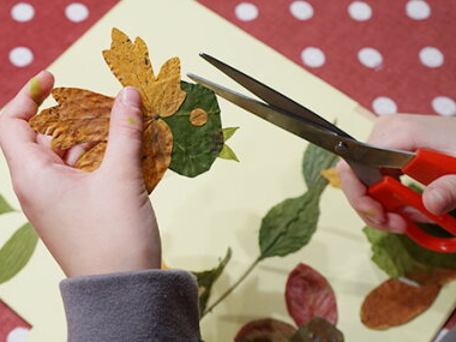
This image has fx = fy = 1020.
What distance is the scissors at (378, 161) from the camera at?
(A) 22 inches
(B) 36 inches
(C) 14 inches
A
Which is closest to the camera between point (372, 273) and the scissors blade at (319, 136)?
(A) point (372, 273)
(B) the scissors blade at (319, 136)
B
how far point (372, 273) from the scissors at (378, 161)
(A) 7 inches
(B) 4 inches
B
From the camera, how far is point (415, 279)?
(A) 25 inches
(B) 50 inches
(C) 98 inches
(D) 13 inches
A
